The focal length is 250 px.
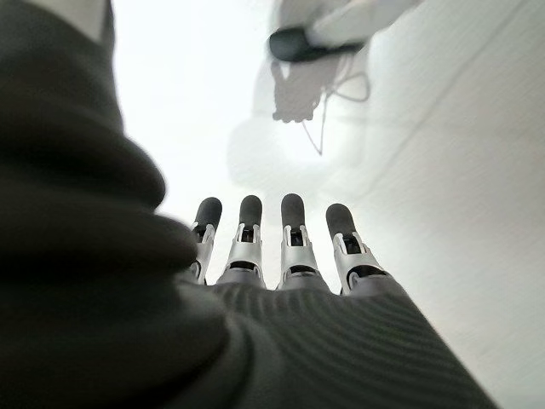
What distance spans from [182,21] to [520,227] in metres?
0.770

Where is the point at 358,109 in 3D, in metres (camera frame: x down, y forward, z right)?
(-0.185, 0.484, 0.204)

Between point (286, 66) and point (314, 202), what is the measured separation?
11.04 inches

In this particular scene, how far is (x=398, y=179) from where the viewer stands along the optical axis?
50.5 centimetres

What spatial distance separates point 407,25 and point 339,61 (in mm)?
118

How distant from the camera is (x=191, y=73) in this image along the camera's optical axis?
53.1 cm

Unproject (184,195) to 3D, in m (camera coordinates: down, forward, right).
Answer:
(-0.027, 0.625, -0.164)

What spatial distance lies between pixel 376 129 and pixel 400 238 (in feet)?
0.769

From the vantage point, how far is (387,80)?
0.458 m

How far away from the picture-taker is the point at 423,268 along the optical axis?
548 mm

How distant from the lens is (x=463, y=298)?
1.799ft

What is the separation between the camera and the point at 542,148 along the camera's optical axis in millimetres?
431

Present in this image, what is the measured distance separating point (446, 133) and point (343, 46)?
24.5 centimetres

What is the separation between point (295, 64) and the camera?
19.11 inches

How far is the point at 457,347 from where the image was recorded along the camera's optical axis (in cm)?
58.7

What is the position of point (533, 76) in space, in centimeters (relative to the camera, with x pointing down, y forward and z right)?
(-21.7, 40.3, 47.1)

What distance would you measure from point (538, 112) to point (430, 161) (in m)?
0.181

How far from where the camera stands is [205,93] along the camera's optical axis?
53.7cm
